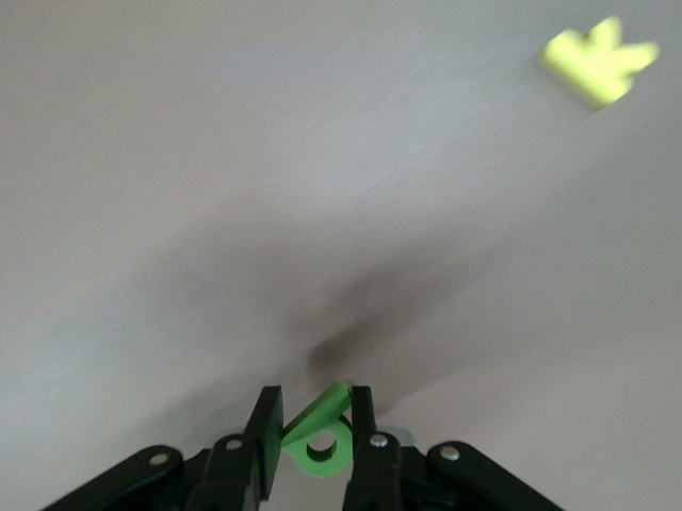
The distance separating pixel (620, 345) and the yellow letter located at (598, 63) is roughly 111mm.
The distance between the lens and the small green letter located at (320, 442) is 169mm.
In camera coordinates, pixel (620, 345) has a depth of 168mm.
